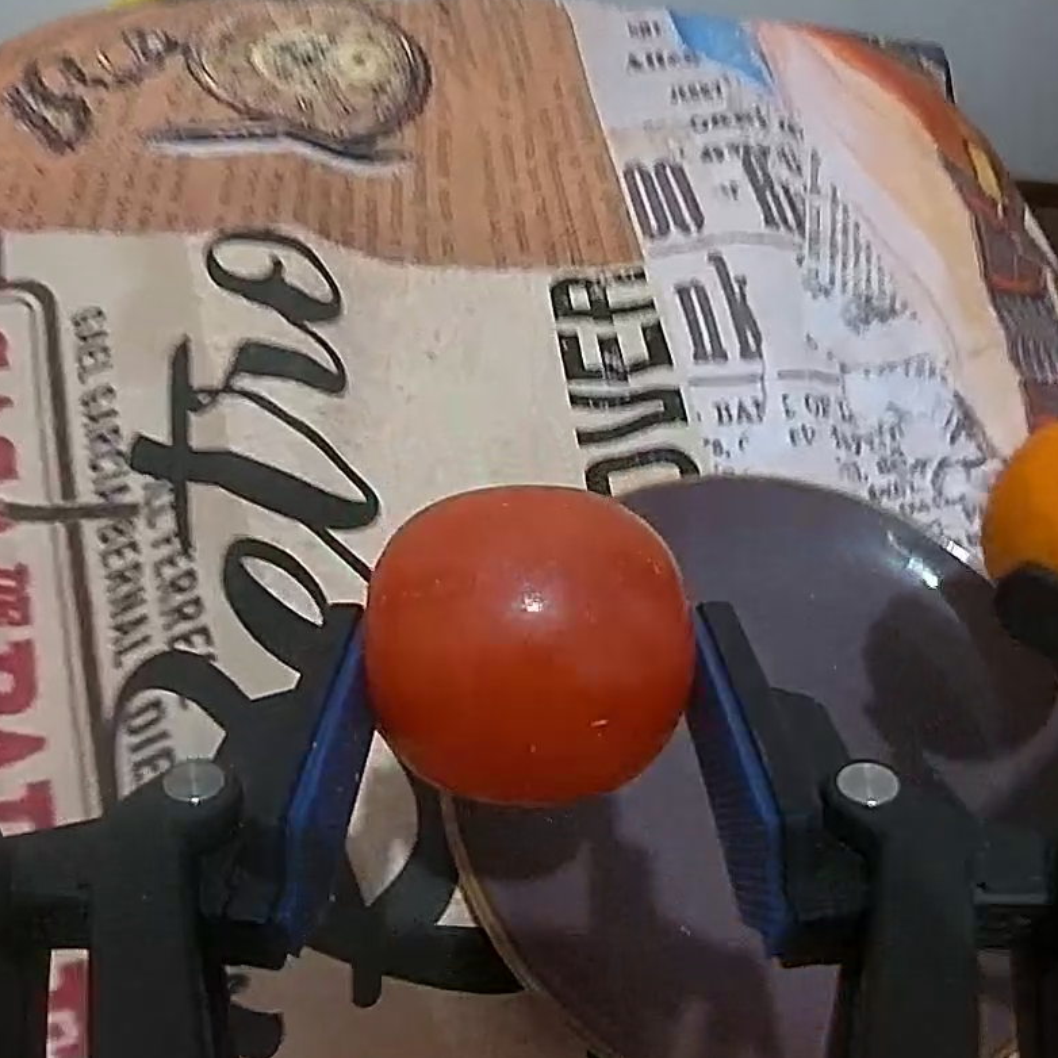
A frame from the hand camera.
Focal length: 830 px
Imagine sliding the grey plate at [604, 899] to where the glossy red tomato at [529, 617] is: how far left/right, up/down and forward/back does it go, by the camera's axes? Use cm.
left by 1.6, up by 8.5, back by 6.8
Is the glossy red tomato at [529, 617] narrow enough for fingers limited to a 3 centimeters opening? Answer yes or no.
no
